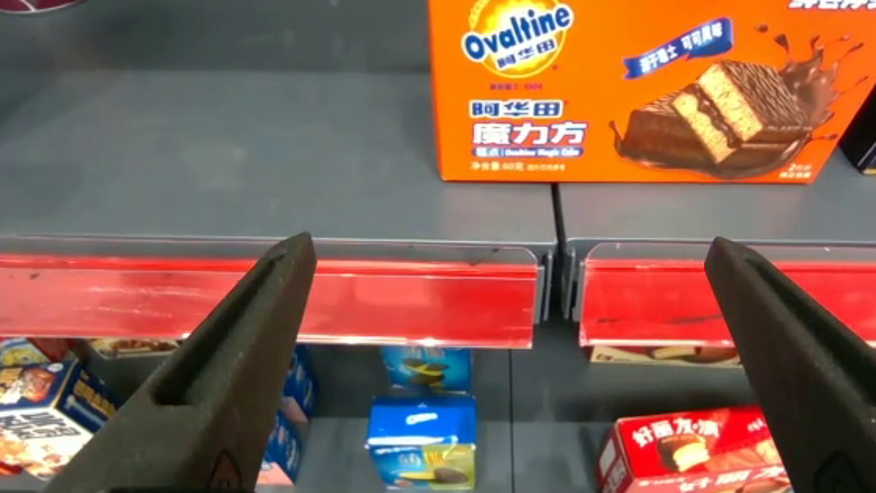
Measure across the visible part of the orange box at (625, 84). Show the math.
True size ≈ 17.1 cm
Opposite edges: (432, 84), (875, 84)
Apparent size = 875 − 432 = 443 px
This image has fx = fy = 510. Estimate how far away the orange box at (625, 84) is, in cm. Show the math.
Distance = focal length × true size / apparent size = 510 × 17.1 / 443 = 19.7 cm
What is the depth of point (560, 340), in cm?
64.3
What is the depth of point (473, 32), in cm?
18.3
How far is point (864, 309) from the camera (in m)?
0.21
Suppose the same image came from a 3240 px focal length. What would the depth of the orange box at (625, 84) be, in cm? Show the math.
Distance = focal length × true size / apparent size = 3240 × 17.1 / 443 = 125.1 cm
